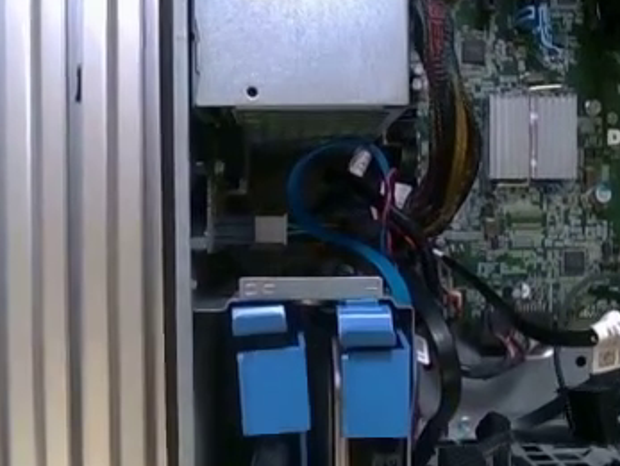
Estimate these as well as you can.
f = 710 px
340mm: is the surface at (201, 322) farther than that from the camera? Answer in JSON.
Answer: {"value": false}
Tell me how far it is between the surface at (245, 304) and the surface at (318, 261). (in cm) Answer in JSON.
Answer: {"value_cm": 7.0}
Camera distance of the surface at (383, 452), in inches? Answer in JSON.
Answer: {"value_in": 8.5}
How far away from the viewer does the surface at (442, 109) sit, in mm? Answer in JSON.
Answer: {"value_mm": 280}
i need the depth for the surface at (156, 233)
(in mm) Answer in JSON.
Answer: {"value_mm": 371}
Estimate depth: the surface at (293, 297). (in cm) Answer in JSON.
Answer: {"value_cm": 21.6}
